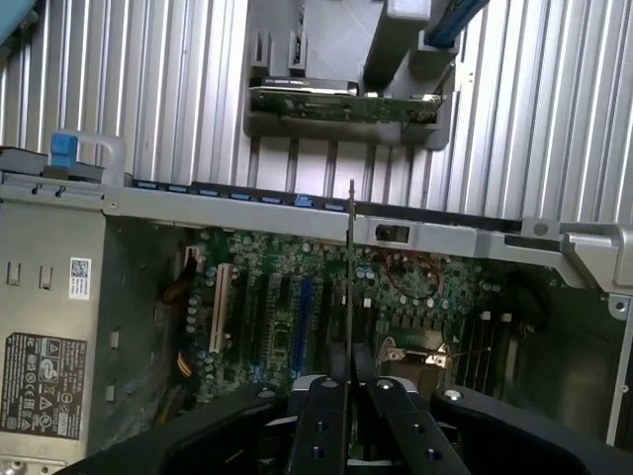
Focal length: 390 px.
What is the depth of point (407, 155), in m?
0.398
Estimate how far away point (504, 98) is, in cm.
39.5
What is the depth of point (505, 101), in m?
0.396
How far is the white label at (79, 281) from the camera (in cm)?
23.8
